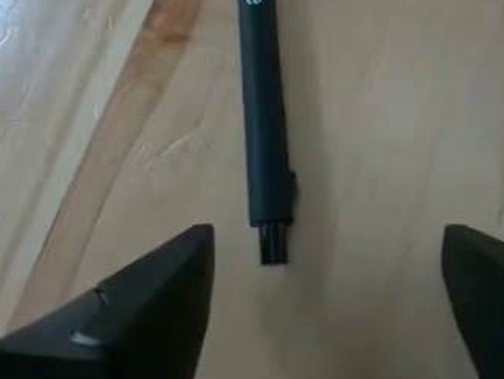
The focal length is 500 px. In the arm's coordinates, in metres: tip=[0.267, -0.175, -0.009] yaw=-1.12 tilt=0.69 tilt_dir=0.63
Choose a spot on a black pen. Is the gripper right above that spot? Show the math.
Black pen: at (258, 65)
Spot straight below the gripper: (343, 258)
Error right in the picture: about -0.019 m
Error up in the picture: about 0.049 m
Picture right, in the arm's axes = (cos(yaw), sin(yaw)) = (cos(-1.12), sin(-1.12)) = (0.436, -0.900)
Picture up, in the arm's axes = (-sin(yaw), cos(yaw)) = (0.900, 0.436)
Move = error right * picture right + error up * picture up = -0.019 * (0.436, -0.900) + 0.049 * (0.900, 0.436) = (0.036, 0.038) m
Target = tip + move = (0.267, -0.175) + (0.036, 0.038) = (0.303, -0.137) m
Length of the move = sqrt(0.036^2 + 0.038^2) = 0.052 m
Lined up (within 0.02 m)? 0.052 >= 0.02, so no
